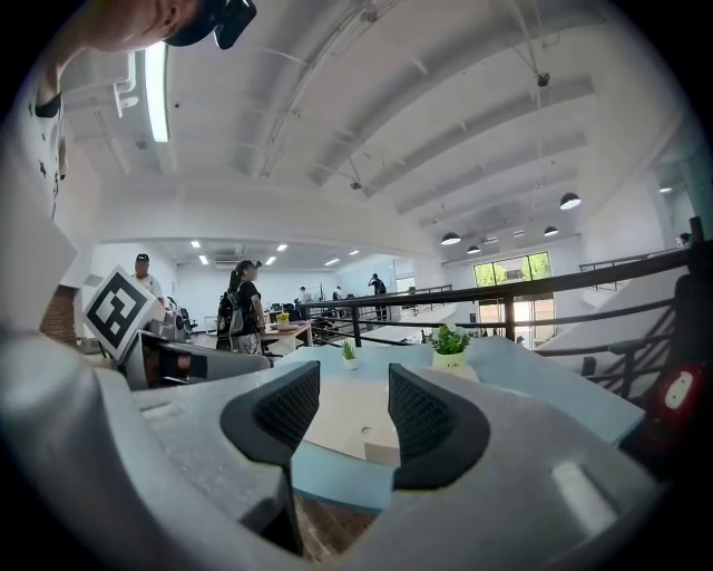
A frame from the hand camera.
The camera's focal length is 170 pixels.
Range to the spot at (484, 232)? 576 cm
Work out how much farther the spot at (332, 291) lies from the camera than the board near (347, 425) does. 635 cm
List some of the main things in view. Potted plants, light blue table, dark railing, people, ceiling lamps
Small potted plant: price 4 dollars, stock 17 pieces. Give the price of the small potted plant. The small potted plant costs 4 dollars.
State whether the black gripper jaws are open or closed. Open
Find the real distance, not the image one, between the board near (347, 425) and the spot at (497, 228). 793 cm
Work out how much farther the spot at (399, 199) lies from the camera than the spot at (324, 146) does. 231 cm
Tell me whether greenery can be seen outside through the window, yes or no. Yes
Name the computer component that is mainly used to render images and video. The graphics card (GPU)
